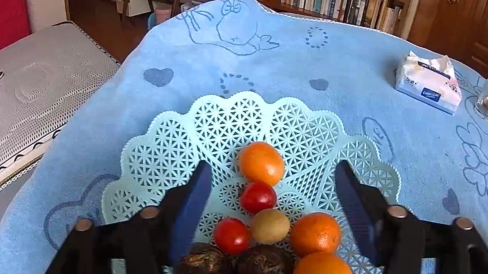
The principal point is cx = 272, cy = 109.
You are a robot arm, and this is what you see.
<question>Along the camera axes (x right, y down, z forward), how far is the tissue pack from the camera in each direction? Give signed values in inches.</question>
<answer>(10.6, -1.5, 13.6)</answer>
